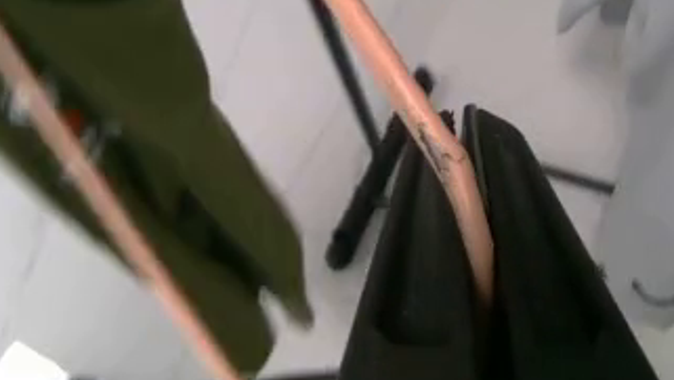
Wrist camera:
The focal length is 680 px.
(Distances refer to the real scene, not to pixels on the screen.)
The distance from the spot at pixel (297,360) to the spot at pixel (439,43) is 2.2 ft.
The photo places the spot at pixel (36,242) at a depth of 4.4 ft.
The spot at pixel (439,43) has a depth from the camera of 4.4 ft.
